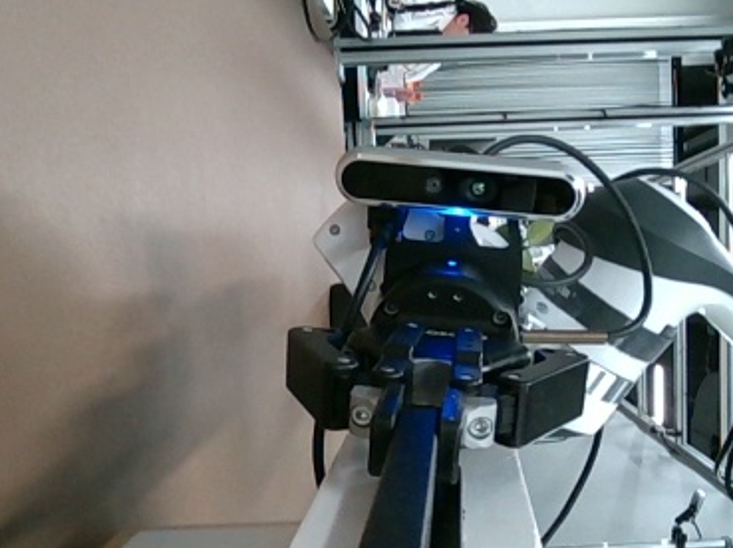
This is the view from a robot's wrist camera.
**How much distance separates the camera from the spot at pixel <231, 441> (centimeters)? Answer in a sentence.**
Along the camera's viewing axis, the spot at pixel <231, 441> is 62.6 cm out.

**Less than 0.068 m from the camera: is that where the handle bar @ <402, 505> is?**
no

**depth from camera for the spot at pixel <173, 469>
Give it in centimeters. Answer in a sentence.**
The distance from the camera to the spot at pixel <173, 469> is 49.4 cm.

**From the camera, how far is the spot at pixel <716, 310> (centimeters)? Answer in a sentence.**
The depth of the spot at pixel <716, 310> is 51.4 cm.

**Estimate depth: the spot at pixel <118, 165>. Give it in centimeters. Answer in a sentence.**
The spot at pixel <118, 165> sits 43.9 cm from the camera.

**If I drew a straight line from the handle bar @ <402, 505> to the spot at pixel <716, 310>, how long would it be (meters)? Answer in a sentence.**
The handle bar @ <402, 505> and the spot at pixel <716, 310> sit about 0.419 m from each other.

